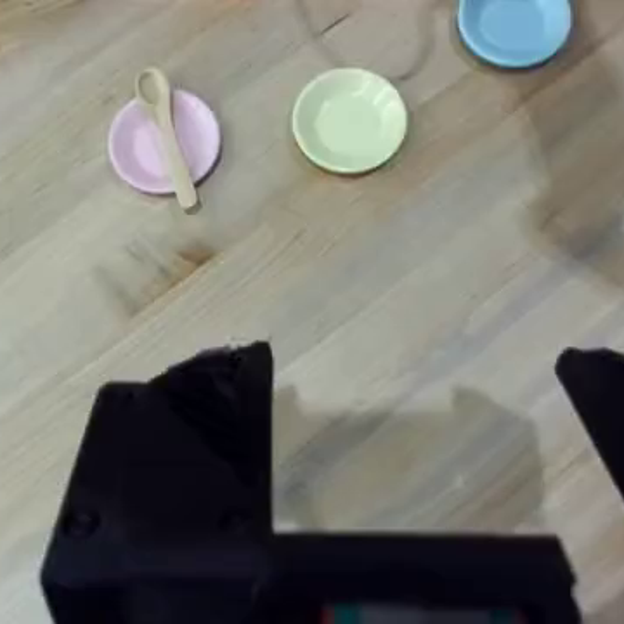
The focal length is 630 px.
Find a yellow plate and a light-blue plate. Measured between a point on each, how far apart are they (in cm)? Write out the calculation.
Yellow plate: pixel (351, 106), depth ≈ 44.8 cm
Light-blue plate: pixel (515, 32), depth ≈ 45.3 cm
Offset across the image ≈ 13.1 cm
Depth offset = 45.3 - 44.8 = 0.5 cm
Straight-line distance = √(offset across the image² + depth offset²) = √(13.1² + 0.5²) = 13.1 cm
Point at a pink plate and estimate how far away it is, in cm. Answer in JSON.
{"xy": [134, 137], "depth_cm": 45.1}
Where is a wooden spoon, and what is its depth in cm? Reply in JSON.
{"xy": [153, 87], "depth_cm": 46.2}
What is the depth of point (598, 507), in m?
0.388
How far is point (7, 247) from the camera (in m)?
0.443
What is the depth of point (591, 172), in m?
0.432
